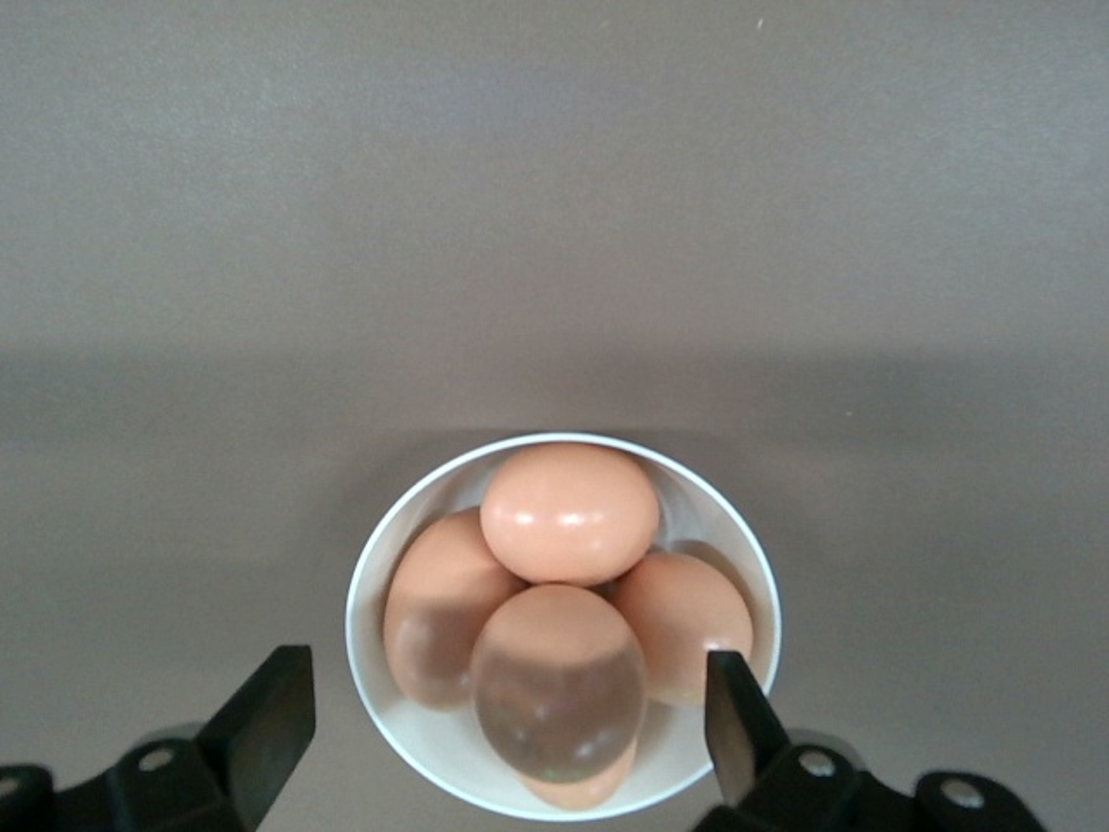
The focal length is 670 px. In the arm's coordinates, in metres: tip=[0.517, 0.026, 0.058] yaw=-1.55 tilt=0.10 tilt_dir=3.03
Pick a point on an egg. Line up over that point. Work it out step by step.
Egg: at (558, 682)
Spot straight below the gripper: (514, 662)
Error right in the picture ≈ 0.010 m
Error up in the picture ≈ -0.003 m
Picture right, in the arm's axes = (cos(yaw), sin(yaw)) = (cos(-1.55), sin(-1.55)) = (0.021, -1.000)
Picture up, in the arm's axes = (-sin(yaw), cos(yaw)) = (1.000, 0.021)
Move = error right × picture right + error up × picture up = 0.010 × (0.021, -1.000) + (-0.003) × (1.000, 0.021) = (-0.003, -0.010) m
New position = tip + move = (0.517, 0.026) + (-0.003, -0.010) = (0.514, 0.016) m
Distance to move = √((-0.003)² + (-0.010)²) = 0.010 m
Already lined up (within 0.02 m)? 0.010 < 0.02, so yes
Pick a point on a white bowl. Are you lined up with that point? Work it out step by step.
White bowl: at (375, 583)
Spot straight below the gripper: (514, 662)
Error right in the picture ≈ -0.042 m
Error up in the picture ≈ 0.007 m
Picture right, in the arm's axes = (cos(yaw), sin(yaw)) = (cos(-1.55), sin(-1.55)) = (0.021, -1.000)
Picture up, in the arm's axes = (-sin(yaw), cos(yaw)) = (1.000, 0.021)
Move = error right × picture right + error up × picture up = -0.042 × (0.021, -1.000) + 0.007 × (1.000, 0.021) = (0.006, 0.042) m
New position = tip + move = (0.517, 0.026) + (0.006, 0.042) = (0.523, 0.068) m
Distance to move = √(0.006² + 0.042²) = 0.042 m
Lined up (within 0.02 m)? 0.042 ≥ 0.02, so no
